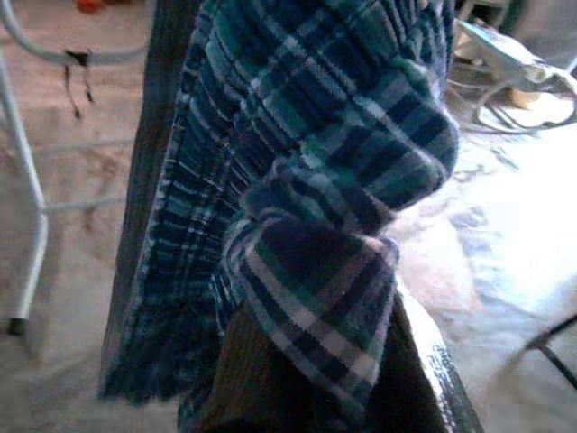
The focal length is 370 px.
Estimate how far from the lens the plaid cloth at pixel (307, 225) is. 6 centimeters
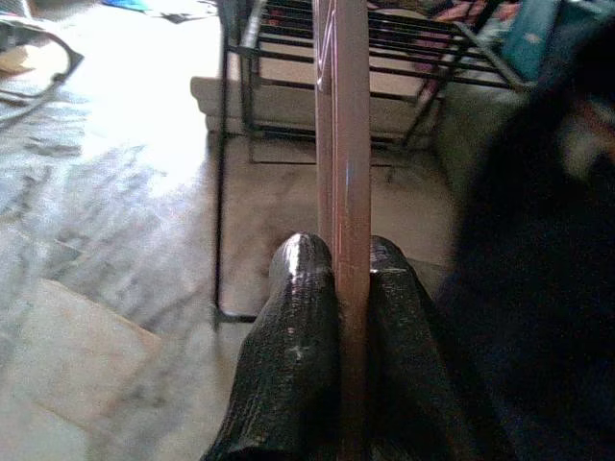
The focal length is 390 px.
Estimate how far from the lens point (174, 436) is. 69 centimeters
